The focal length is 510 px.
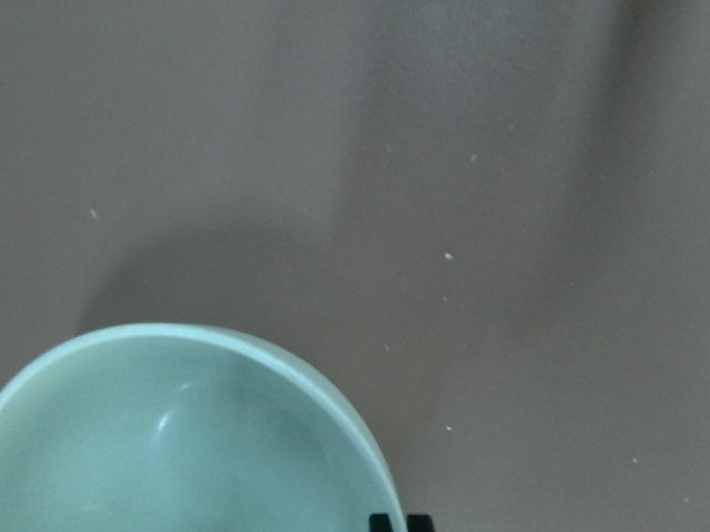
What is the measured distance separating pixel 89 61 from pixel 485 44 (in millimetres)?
154

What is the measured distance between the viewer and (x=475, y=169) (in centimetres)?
19.5

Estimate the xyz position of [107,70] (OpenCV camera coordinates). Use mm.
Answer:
(-98, -76, 201)

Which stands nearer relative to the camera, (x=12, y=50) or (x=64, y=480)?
(x=64, y=480)

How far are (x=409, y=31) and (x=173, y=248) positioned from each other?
0.407 feet

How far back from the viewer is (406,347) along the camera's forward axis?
0.199 metres

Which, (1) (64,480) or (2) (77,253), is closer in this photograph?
(1) (64,480)

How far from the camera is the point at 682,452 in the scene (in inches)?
7.68

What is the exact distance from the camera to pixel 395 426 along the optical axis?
200 millimetres

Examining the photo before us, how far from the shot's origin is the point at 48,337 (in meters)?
0.206

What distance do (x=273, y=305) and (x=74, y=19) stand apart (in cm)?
13.7

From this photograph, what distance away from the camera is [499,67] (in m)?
0.194

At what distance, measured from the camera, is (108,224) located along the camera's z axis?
20.3 centimetres

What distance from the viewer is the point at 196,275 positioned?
202 millimetres

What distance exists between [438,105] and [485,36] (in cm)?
3.1

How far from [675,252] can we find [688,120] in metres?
0.049

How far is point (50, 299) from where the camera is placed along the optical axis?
20.6 centimetres

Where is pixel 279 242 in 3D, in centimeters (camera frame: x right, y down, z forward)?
(-3.0, -0.9, 20.0)

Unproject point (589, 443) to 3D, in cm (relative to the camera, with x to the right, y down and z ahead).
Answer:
(9.0, 6.9, 19.7)

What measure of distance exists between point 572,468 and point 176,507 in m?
0.153
